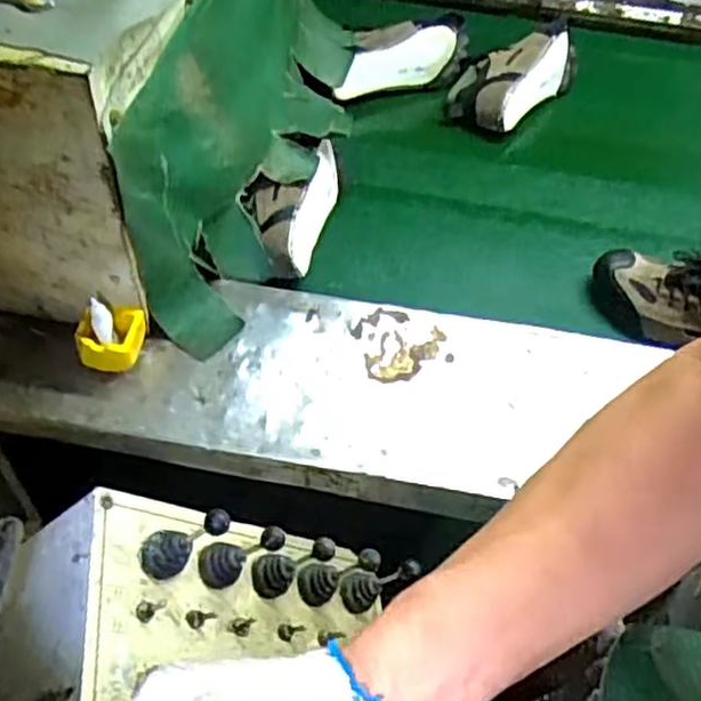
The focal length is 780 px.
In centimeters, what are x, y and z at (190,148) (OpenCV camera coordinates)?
(-17.1, -21.4, 83.3)

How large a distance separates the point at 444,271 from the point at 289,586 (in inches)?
20.28

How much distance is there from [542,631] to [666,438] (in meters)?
0.108

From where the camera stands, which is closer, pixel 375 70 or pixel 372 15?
pixel 375 70

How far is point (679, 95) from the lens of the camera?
1305mm

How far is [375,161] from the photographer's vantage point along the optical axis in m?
1.154

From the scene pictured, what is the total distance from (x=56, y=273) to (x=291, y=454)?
1.022 ft

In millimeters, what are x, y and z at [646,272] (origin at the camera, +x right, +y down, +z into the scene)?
(385, -102, 1009)

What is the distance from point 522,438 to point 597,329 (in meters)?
0.295

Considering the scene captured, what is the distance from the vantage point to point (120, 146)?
0.700 metres

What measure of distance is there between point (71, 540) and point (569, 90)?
1.048m

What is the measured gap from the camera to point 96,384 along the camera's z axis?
2.815 ft

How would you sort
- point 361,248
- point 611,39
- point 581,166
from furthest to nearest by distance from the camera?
1. point 611,39
2. point 581,166
3. point 361,248

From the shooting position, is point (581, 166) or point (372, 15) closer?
point (581, 166)

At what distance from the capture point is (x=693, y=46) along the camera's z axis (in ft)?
4.438

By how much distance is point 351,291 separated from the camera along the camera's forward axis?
1007mm

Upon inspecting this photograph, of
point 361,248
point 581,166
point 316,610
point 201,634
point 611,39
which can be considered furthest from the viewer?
point 611,39

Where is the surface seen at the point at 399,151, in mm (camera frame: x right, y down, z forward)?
(73, -299, 1169)

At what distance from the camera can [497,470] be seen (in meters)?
0.835

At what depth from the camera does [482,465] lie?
0.841 meters

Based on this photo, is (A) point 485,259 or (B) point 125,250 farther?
(A) point 485,259

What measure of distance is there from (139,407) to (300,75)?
56.1 cm

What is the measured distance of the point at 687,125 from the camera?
1.258 m
